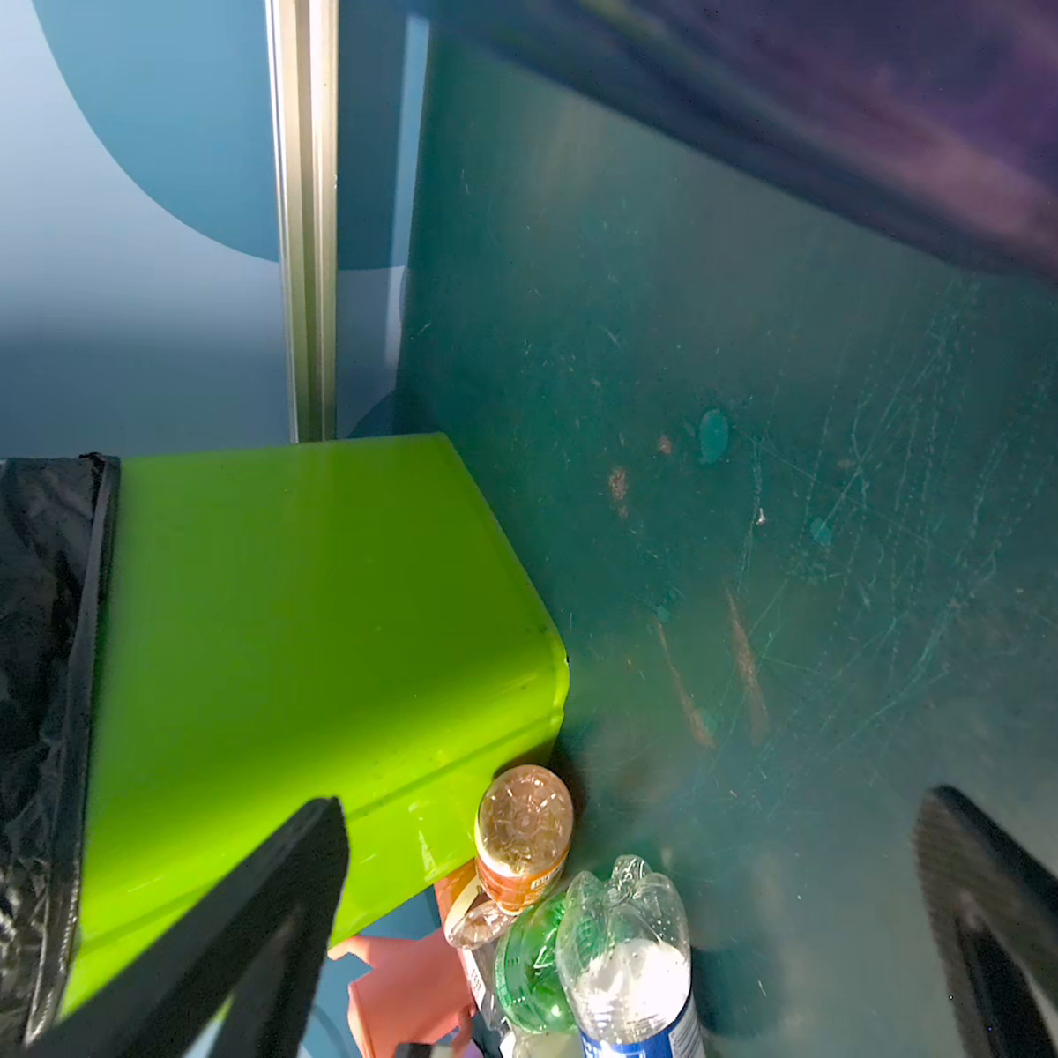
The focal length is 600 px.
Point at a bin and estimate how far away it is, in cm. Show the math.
Pixel: (309, 639)
Edge pixels: (97, 706), (543, 750)
Apparent size = sqrt((543 - 97)^2 + (750 - 706)^2) = 448 px
Actual size ≈ 22.2 cm
Depth = focal length * actual size / apparent size = 600 * 22.2 / 448 = 29.7 cm
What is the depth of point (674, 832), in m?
0.289
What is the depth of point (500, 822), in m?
0.339
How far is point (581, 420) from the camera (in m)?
0.298
